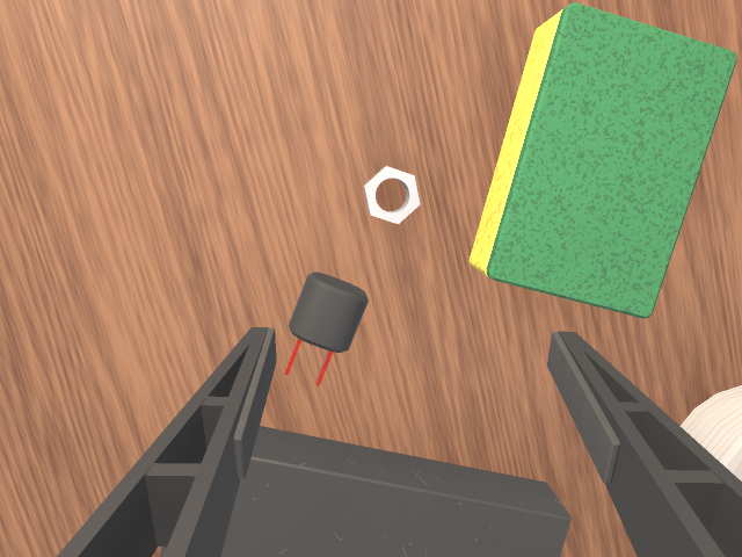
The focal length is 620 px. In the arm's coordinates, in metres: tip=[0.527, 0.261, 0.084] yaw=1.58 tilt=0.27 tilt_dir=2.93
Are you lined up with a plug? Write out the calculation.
Plug: pixel (326, 316)
Where the gripper would land: (376, 272)
Error right in the picture ≈ -0.020 m
Error up in the picture ≈ -0.012 m
Picture right, in the arm's axes = (cos(yaw), sin(yaw)) = (cos(1.58), sin(1.58)) = (-0.009, 1.000)
Picture up, in the arm's axes = (-sin(yaw), cos(yaw)) = (-1.000, -0.009)
Move = error right × picture right + error up × picture up = -0.020 × (-0.009, 1.000) + (-0.012) × (-1.000, -0.009) = (0.012, -0.020) m
Target = tip + move = (0.527, 0.261) + (0.012, -0.020) = (0.539, 0.241) m
Length of the move = √(0.012² + (-0.020)²) = 0.023 m
Lined up (within 0.02 m)? 0.023 ≥ 0.02, so no
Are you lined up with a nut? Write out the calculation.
Nut: pixel (408, 203)
Where the gripper would land: (376, 272)
Error right in the picture ≈ 0.011 m
Error up in the picture ≈ 0.028 m
Picture right, in the arm's axes = (cos(yaw), sin(yaw)) = (cos(1.58), sin(1.58)) = (-0.009, 1.000)
Picture up, in the arm's axes = (-sin(yaw), cos(yaw)) = (-1.000, -0.009)
Move = error right × picture right + error up × picture up = 0.011 × (-0.009, 1.000) + 0.028 × (-1.000, -0.009) = (-0.028, 0.011) m
Target = tip + move = (0.527, 0.261) + (-0.028, 0.011) = (0.499, 0.272) m
Length of the move = √((-0.028)² + 0.011²) = 0.030 m
Lined up (within 0.02 m)? 0.030 ≥ 0.02, so no
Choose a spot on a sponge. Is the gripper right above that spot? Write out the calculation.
Sponge: pixel (601, 159)
Where the gripper would land: (376, 272)
Error right in the picture ≈ 0.073 m
Error up in the picture ≈ 0.044 m
Picture right, in the arm's axes = (cos(yaw), sin(yaw)) = (cos(1.58), sin(1.58)) = (-0.009, 1.000)
Picture up, in the arm's axes = (-sin(yaw), cos(yaw)) = (-1.000, -0.009)
Move = error right × picture right + error up × picture up = 0.073 × (-0.009, 1.000) + 0.044 × (-1.000, -0.009) = (-0.045, 0.073) m
Target = tip + move = (0.527, 0.261) + (-0.045, 0.073) = (0.482, 0.334) m
Length of the move = √((-0.045)² + 0.073²) = 0.086 m
Lined up (within 0.02 m)? 0.086 ≥ 0.02, so no
